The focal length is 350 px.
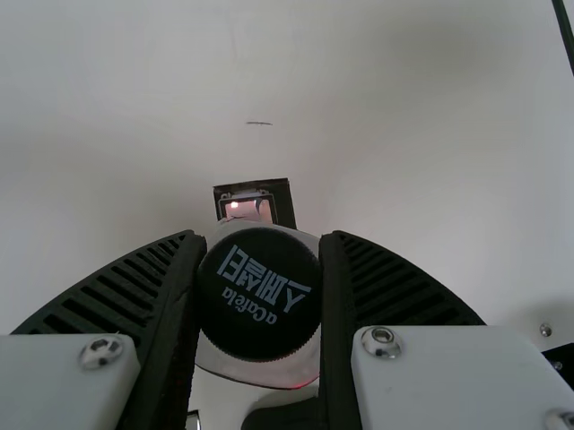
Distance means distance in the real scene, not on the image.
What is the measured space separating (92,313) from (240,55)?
0.321 m

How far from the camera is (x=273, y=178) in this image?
336 millimetres

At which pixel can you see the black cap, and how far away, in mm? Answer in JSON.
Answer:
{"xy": [258, 296], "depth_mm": 102}

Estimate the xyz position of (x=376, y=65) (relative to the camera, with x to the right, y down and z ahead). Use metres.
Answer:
(0.097, -0.157, 0.381)

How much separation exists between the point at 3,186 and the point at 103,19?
17.5cm

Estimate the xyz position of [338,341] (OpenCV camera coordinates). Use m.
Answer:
(0.011, 0.029, 0.076)

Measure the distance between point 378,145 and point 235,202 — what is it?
0.161 m

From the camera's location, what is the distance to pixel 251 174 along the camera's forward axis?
0.332 meters

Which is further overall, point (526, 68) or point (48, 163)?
point (526, 68)

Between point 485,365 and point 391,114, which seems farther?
point 391,114

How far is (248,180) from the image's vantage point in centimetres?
33.0

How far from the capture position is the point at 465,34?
415 millimetres

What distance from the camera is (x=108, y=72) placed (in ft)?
1.040

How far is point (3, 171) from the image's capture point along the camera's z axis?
286 mm

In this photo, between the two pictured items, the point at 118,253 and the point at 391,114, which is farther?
the point at 391,114

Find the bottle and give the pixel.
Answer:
(269, 372)

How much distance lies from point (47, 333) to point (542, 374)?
3.84 inches

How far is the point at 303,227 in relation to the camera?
13.18 inches

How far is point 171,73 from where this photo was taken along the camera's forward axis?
0.330 meters
